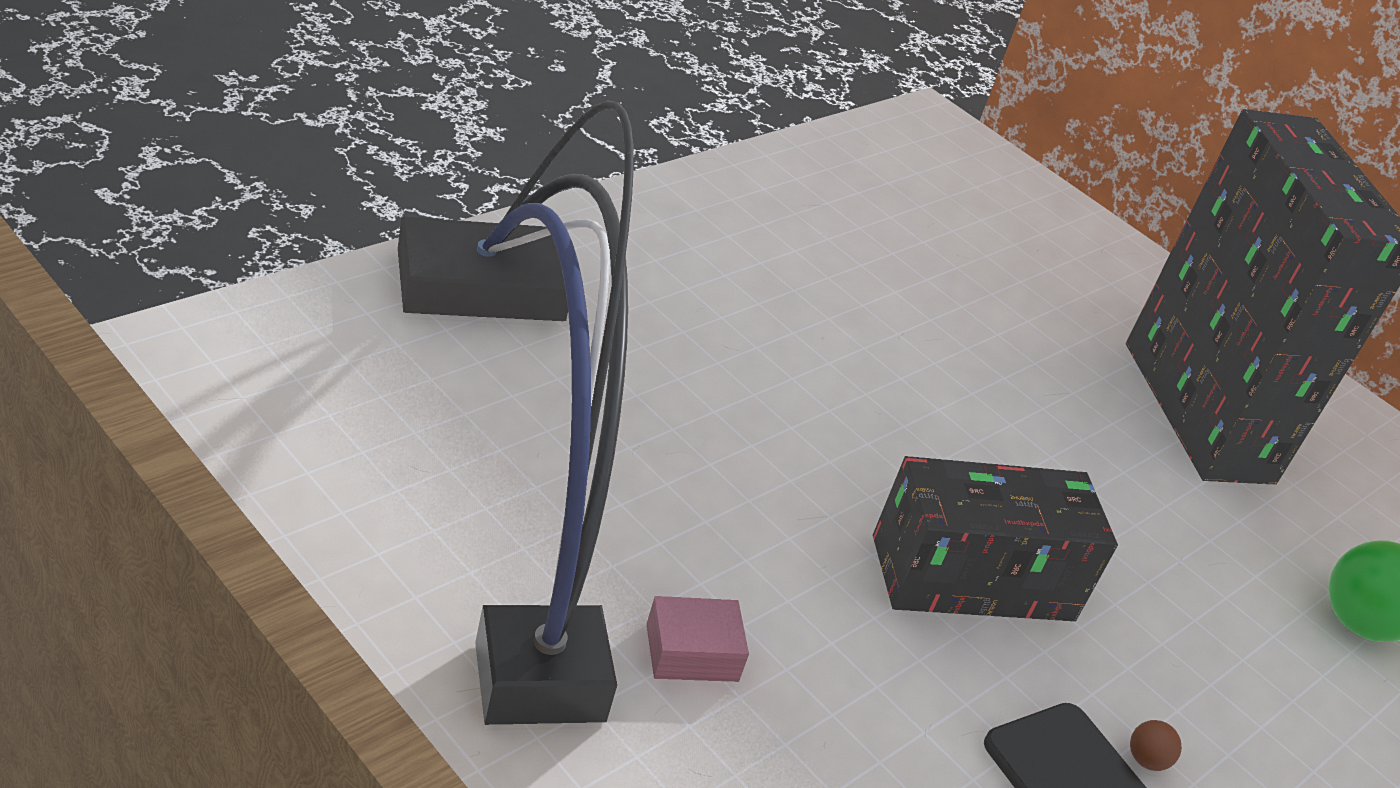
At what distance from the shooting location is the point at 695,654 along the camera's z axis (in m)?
0.890

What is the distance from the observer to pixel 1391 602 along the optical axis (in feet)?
3.335

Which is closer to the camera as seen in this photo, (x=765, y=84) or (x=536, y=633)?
(x=536, y=633)

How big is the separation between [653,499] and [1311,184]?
0.488 m

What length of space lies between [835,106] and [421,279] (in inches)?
71.78

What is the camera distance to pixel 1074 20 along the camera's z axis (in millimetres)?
1546

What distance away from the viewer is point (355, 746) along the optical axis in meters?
0.454

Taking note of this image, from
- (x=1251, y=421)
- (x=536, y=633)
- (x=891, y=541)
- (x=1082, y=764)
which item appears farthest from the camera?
(x=1251, y=421)

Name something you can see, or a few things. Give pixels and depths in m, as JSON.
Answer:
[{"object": "block", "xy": [697, 639], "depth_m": 0.895}]

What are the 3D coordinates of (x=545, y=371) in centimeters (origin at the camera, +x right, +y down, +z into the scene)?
(-10.5, -1.5, 108.3)

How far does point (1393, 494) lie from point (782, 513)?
49.5cm

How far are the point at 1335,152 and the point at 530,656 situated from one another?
26.38 inches

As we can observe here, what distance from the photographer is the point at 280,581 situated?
0.493 m

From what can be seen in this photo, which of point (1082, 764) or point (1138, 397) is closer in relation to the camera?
point (1082, 764)

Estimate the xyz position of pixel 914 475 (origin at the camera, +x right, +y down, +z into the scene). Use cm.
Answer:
(13.1, 5.0, 97.2)

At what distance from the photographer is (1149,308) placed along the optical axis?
1.235m

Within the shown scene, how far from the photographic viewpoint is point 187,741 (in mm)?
560

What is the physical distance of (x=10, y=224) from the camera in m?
2.061
